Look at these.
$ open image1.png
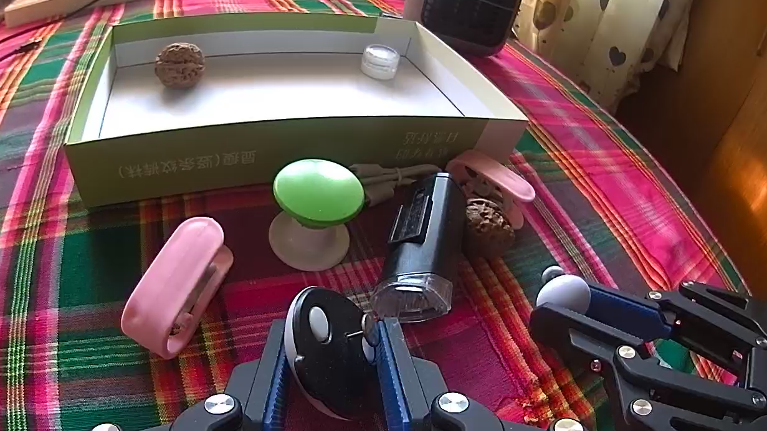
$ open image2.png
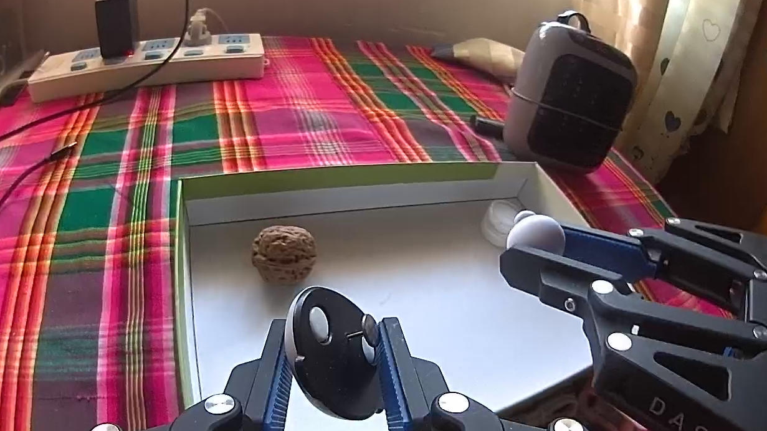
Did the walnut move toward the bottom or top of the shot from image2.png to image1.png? top
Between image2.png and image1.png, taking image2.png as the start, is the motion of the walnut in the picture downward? no
